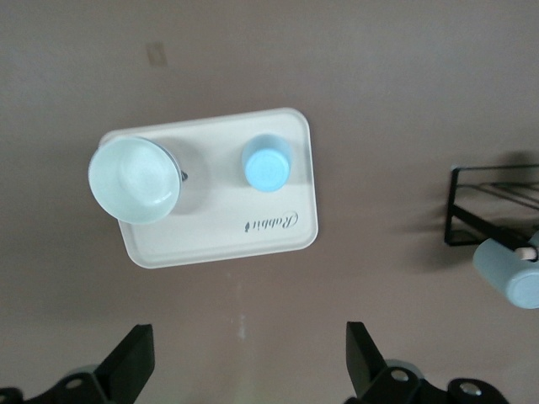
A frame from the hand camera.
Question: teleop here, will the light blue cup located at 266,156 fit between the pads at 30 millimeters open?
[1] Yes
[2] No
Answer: [2] No

